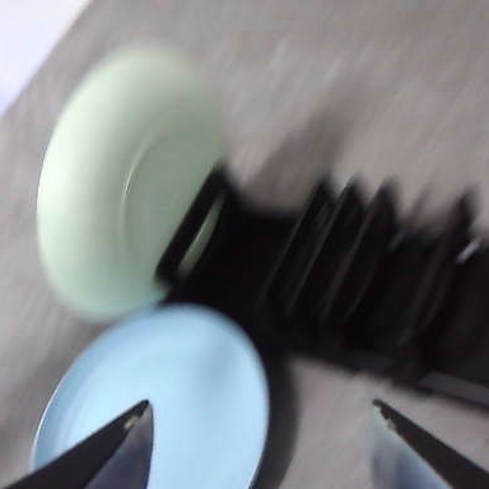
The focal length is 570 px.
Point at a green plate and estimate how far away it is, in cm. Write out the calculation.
Position in the image: (134, 147)
Opposite edges: (70, 307), (174, 55)
Size in the image = sqrt((174 - 70)^2 + (307 - 55)^2) = 273 px
Physical size ≈ 17.8 cm
Distance from the camera = focal length * physical size / size in the image = 570 * 17.8 / 273 = 37.2 cm
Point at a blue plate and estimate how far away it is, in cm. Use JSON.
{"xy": [182, 357], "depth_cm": 45.5}
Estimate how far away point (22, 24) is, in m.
0.81
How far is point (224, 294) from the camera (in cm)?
46.7
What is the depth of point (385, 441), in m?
0.12
